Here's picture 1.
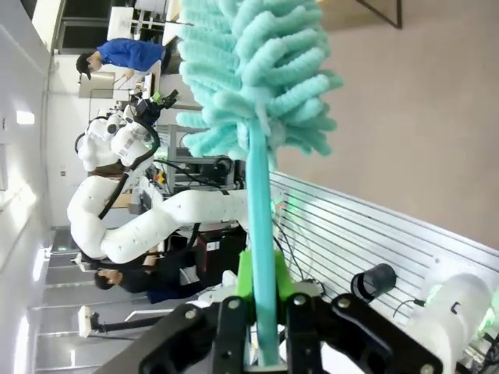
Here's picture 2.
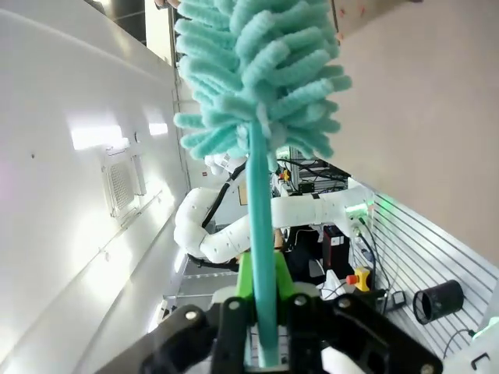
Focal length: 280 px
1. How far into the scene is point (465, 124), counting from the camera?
30 centimeters.
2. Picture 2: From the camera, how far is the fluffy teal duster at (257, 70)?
11 centimeters.
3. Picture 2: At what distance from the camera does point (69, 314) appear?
171 centimeters.
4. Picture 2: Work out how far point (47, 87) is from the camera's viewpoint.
174 centimeters.
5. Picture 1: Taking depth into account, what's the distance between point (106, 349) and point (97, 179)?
293 centimeters.
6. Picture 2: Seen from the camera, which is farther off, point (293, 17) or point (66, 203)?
Point (66, 203).
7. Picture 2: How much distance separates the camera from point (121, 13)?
485 centimeters.
